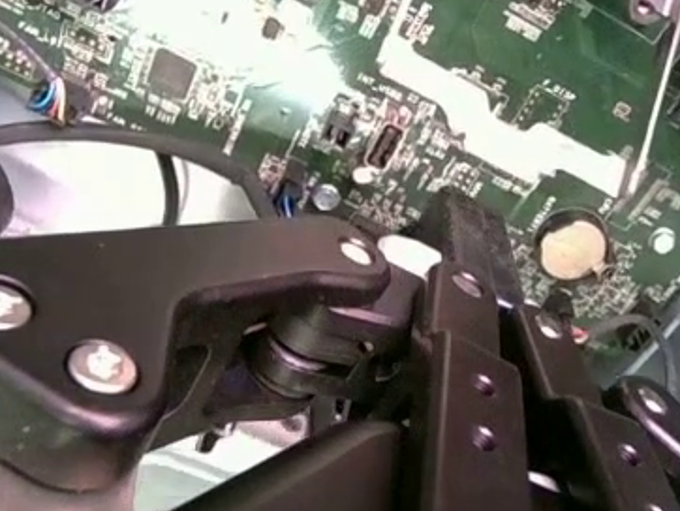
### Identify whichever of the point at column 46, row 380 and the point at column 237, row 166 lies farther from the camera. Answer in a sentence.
The point at column 237, row 166 lies farther out.

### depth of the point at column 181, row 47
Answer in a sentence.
The point at column 181, row 47 sits about 8.0 inches away.

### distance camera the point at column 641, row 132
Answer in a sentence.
The camera is 8.0 inches from the point at column 641, row 132.

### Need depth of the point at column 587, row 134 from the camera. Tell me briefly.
8.1 inches from the camera.

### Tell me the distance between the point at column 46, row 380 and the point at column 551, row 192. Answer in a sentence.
They're about 6.8 inches apart.

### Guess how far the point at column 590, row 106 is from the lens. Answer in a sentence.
I'd estimate 7.9 inches.

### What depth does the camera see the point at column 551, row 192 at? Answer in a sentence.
It's 8.5 inches away.

